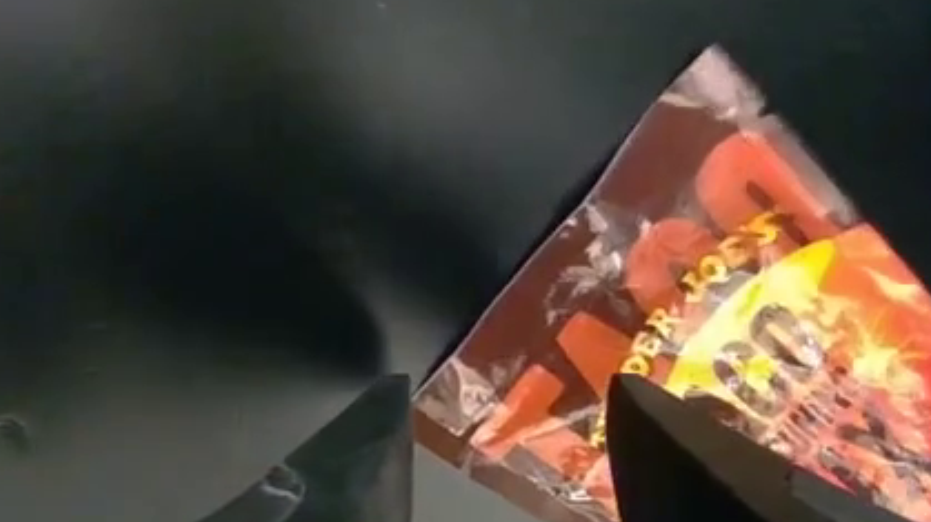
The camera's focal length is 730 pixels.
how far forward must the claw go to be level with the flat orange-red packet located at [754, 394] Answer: about 28mm
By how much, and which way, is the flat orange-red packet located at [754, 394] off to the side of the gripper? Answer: right by 47mm
